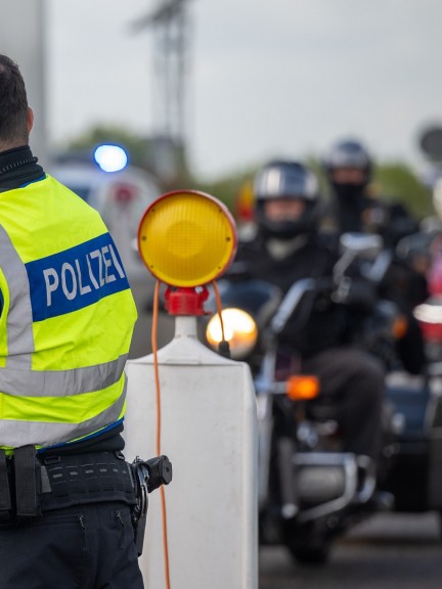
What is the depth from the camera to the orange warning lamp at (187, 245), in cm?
889.1
